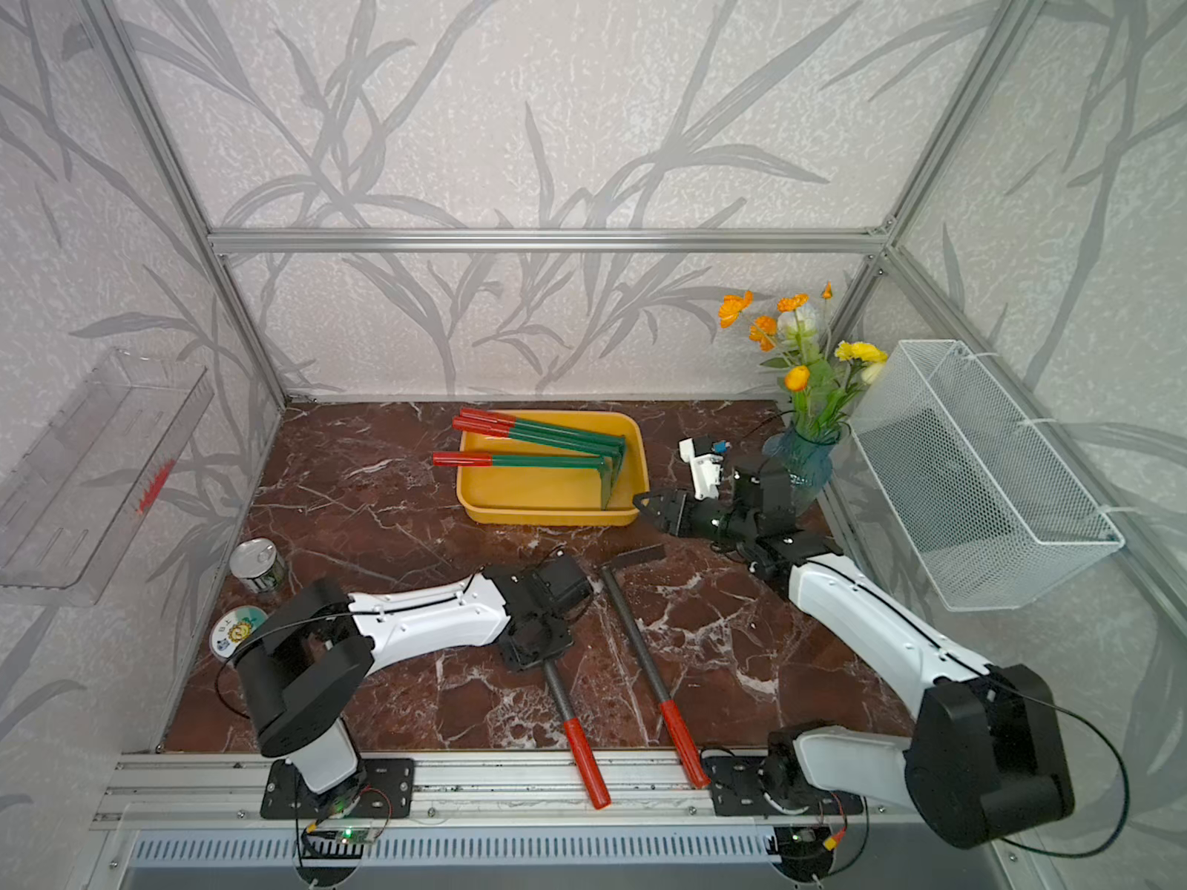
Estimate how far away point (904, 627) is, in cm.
49.2
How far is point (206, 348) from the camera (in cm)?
100.0
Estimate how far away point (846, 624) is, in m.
0.534
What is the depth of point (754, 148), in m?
0.870
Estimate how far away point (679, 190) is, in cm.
92.5
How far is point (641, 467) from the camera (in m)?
1.028
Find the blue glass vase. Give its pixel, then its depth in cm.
(803, 454), 92.9 cm
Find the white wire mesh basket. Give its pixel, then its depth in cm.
(924, 443), 99.1 cm
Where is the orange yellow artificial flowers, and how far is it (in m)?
(819, 381), 0.891 m
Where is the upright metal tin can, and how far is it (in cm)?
(256, 561), 91.5 cm
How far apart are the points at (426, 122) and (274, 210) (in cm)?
31.0
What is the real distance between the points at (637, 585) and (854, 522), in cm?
48.8
